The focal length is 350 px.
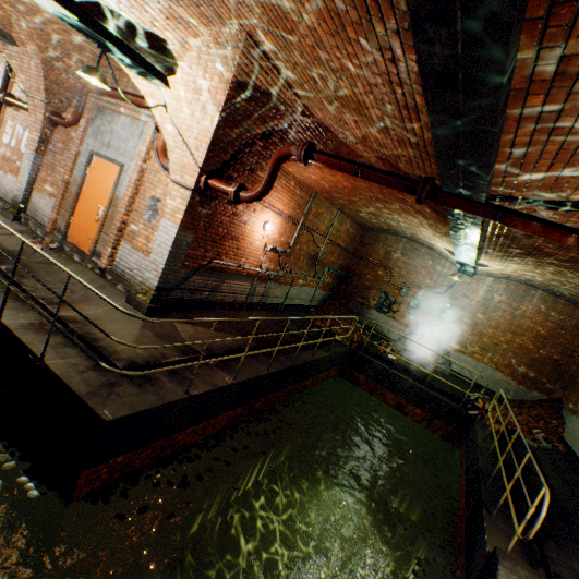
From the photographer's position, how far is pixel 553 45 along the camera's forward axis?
1906 millimetres

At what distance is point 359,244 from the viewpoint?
1556 cm

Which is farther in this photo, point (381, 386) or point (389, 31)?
point (381, 386)

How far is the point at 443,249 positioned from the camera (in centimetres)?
1141

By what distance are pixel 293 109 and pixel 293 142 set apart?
43.5 inches

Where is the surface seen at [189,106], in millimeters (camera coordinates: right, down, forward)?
(-1615, -2970, 5764)

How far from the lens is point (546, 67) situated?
6.80 feet

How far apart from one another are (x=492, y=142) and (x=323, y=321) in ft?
38.6

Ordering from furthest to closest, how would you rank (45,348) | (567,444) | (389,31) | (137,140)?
(567,444), (137,140), (45,348), (389,31)

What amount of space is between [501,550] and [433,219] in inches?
239

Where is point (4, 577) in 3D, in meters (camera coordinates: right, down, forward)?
(-3.98, 4.04, 5.01)

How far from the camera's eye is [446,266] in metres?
13.8

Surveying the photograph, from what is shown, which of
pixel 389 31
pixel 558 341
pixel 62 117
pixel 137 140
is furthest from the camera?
pixel 558 341

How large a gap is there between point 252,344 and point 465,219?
549 cm

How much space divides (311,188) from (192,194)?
4.68 metres

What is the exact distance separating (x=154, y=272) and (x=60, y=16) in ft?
12.9

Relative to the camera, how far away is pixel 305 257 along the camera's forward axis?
475 inches

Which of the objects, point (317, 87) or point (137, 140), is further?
point (137, 140)

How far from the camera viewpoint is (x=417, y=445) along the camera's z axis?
1186cm

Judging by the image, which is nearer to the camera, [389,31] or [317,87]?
[389,31]

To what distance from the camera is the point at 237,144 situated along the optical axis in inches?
245

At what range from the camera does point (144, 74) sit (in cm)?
556

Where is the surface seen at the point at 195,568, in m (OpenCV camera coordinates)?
(-2.07, 6.21, 7.79)
